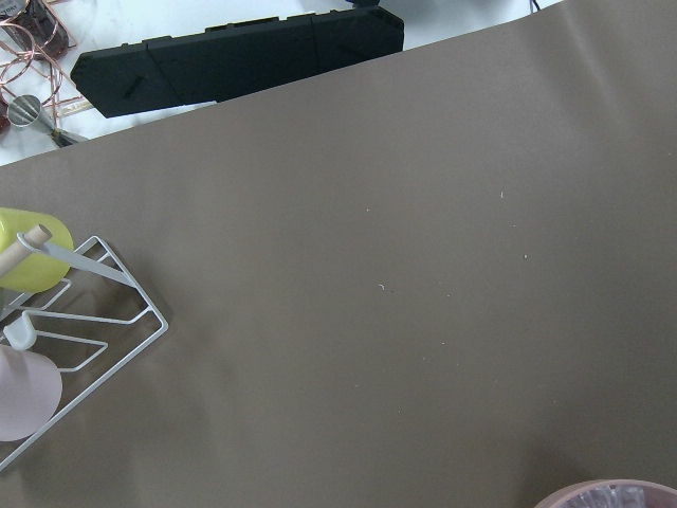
The extra depth of point (104, 104) over point (410, 338) is 119mm.
In this image, the depth of point (628, 425) is roughly 477mm.
The straight-line distance between point (104, 104) and point (87, 427) is 390mm.
Straight-line distance, point (449, 368) to point (571, 370): 122mm.
